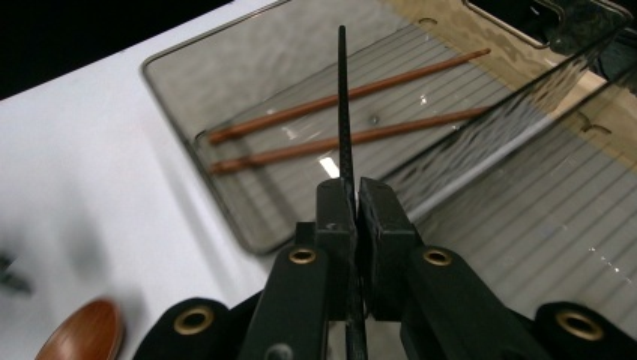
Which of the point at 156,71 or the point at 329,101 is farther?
the point at 329,101

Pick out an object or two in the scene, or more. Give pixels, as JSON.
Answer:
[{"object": "black chopstick", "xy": [344, 105]}]

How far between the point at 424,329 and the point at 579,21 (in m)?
0.255

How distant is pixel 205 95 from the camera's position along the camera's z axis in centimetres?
24.5

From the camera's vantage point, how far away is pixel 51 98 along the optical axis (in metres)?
0.308

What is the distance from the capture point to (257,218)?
0.738 ft

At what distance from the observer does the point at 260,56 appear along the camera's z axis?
0.249 metres

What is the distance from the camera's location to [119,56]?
0.332 m

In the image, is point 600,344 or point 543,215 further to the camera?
point 543,215

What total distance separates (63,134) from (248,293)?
22.6 centimetres

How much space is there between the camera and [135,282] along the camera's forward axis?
0.210 m

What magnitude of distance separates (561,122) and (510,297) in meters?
0.139

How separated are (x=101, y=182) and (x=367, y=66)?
0.240 m

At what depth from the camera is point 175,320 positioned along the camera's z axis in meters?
0.056

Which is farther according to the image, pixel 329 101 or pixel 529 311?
pixel 329 101

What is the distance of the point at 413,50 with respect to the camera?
0.980ft

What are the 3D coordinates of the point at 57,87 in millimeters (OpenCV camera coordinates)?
(-253, -90, 314)

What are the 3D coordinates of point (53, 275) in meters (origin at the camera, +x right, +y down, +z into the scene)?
(-0.178, 0.064, 0.218)
